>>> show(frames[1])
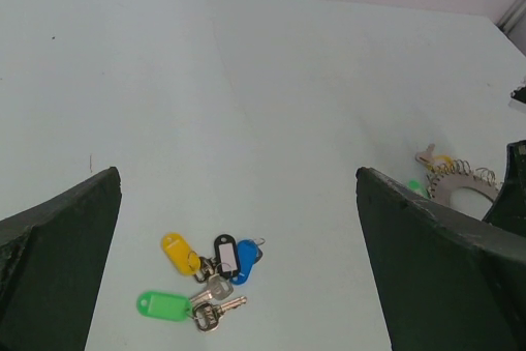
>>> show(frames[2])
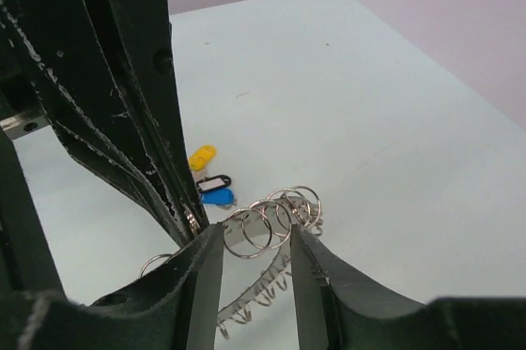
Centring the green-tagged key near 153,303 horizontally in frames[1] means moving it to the right.
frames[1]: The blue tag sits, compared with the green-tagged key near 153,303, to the right in the photo.
